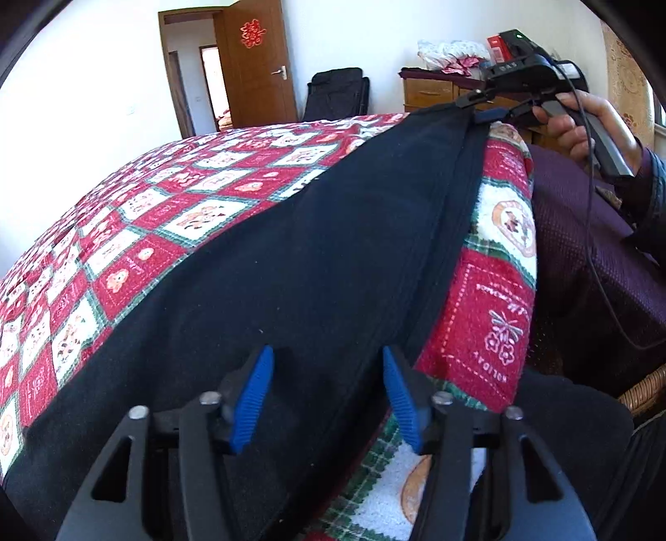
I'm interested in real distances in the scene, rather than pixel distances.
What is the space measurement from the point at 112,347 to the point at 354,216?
188 millimetres

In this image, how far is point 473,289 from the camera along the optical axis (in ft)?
0.460

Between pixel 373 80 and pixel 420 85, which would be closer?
pixel 420 85

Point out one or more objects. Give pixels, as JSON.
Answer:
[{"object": "brown door", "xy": [258, 63]}]

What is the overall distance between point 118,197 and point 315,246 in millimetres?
543

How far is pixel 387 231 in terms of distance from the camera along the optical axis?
16.3cm

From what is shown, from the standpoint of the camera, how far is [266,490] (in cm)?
7.9

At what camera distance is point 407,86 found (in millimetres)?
1068

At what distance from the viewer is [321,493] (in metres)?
0.084

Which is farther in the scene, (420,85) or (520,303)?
(420,85)

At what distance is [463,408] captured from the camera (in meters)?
0.064

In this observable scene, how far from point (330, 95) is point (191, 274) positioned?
227.9cm

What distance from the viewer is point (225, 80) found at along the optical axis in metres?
2.073

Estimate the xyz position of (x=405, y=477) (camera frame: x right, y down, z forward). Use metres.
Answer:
(0.037, 0.091, 0.089)

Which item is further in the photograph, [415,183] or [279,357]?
[415,183]

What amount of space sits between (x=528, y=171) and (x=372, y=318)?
26.0 centimetres

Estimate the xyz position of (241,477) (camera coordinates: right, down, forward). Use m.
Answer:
(-0.036, 0.084, 0.083)

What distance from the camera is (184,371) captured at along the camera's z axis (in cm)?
11.4
